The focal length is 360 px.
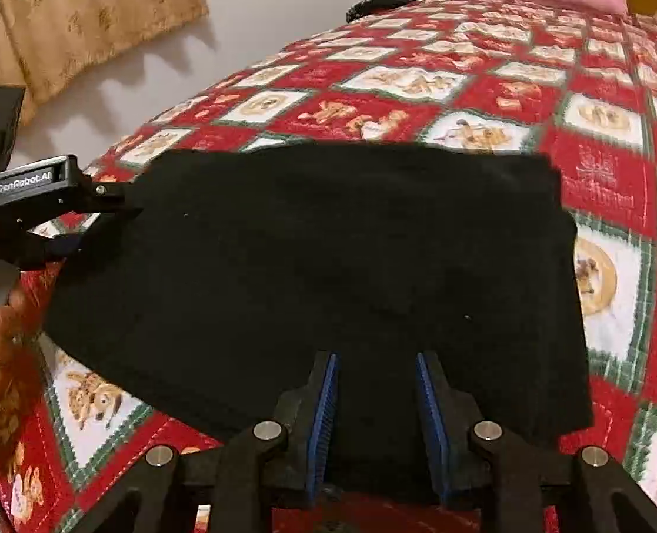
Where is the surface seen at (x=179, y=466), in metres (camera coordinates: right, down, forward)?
(-0.035, 0.045, 0.068)

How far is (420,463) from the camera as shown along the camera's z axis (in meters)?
0.111

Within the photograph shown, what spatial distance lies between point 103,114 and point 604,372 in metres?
1.421

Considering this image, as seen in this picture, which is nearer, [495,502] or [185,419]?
[495,502]

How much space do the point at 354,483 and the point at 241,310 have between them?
9.4cm

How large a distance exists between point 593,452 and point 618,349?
3.47 inches

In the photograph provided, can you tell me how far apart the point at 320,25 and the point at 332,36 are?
1.179 meters

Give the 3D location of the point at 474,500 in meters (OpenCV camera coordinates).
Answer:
(0.029, 0.050, 0.061)

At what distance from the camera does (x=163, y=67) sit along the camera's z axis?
1.117m

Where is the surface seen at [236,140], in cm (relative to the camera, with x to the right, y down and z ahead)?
(-9.3, -12.3, 33.3)

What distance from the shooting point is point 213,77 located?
50.86 inches

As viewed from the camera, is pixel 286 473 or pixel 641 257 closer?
pixel 286 473

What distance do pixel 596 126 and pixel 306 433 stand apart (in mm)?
306

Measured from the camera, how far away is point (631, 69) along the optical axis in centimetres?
33.0

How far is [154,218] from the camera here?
0.223 metres

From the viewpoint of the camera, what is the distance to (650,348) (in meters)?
0.111

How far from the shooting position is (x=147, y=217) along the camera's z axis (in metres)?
0.226

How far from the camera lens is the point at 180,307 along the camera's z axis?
18.1 centimetres

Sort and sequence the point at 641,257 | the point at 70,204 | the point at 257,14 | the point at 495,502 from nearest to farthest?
the point at 495,502 < the point at 641,257 < the point at 70,204 < the point at 257,14

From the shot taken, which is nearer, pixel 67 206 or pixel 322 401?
pixel 322 401

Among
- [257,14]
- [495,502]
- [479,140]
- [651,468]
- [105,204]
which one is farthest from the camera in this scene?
[257,14]

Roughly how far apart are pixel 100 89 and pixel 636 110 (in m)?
1.411

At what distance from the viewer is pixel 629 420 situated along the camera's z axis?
0.317ft
